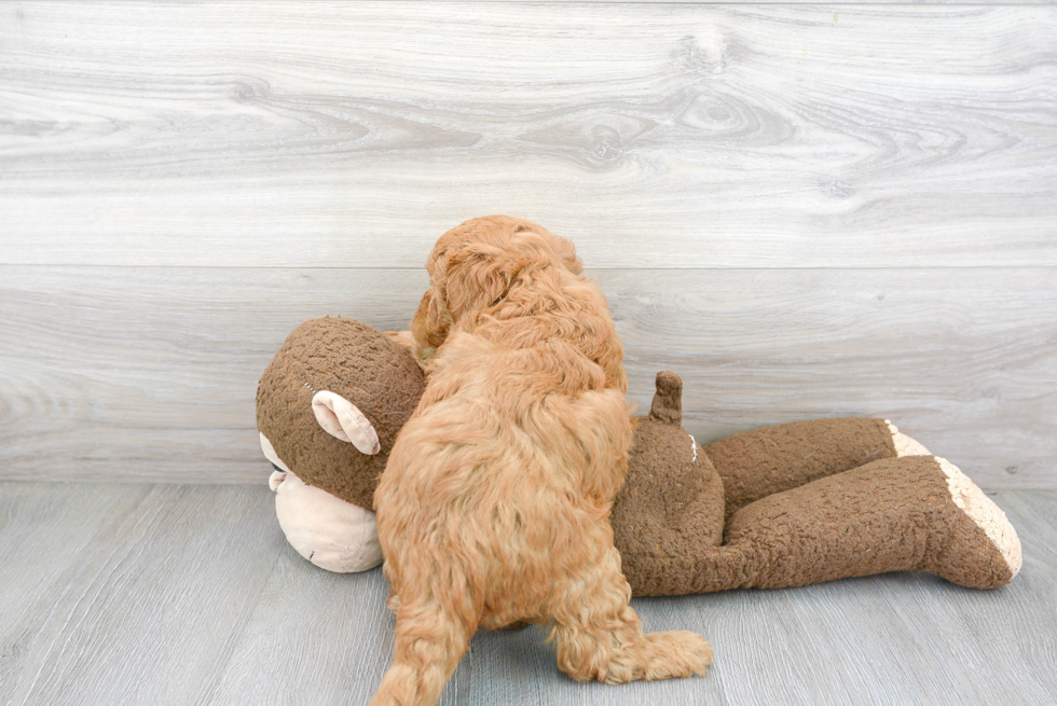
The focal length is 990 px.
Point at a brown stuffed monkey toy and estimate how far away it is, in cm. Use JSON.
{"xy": [661, 495], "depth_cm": 80.6}
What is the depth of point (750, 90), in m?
0.867
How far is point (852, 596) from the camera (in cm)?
81.9
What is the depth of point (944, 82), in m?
0.869
